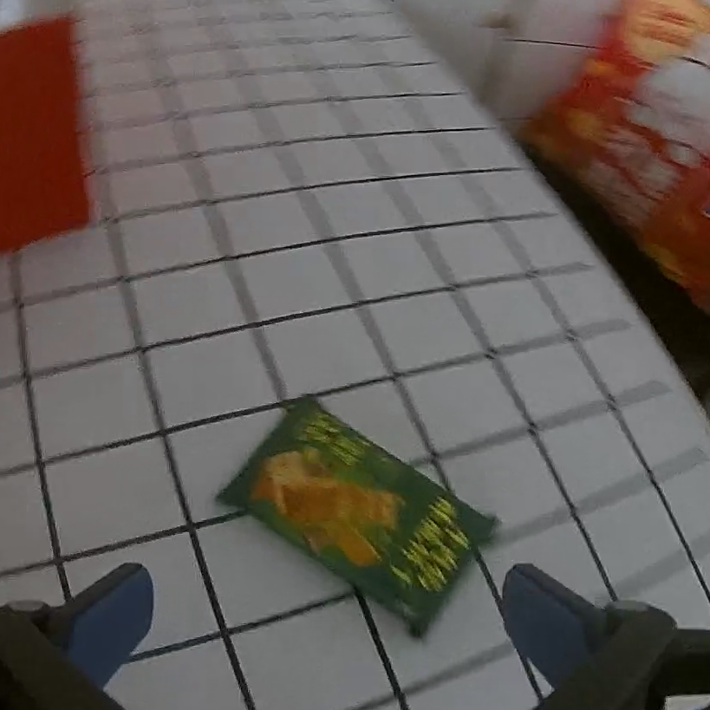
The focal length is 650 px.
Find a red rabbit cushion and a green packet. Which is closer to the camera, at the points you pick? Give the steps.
Red rabbit cushion: pixel (701, 145), depth ≈ 63.4 cm
Green packet: pixel (359, 513), depth ≈ 21.3 cm
Depths: 21.3 < 63.4
Closer: green packet
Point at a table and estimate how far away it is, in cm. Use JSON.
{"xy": [309, 197], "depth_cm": 29.8}
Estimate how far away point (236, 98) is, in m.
0.33
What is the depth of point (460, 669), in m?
0.20
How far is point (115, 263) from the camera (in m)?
0.26
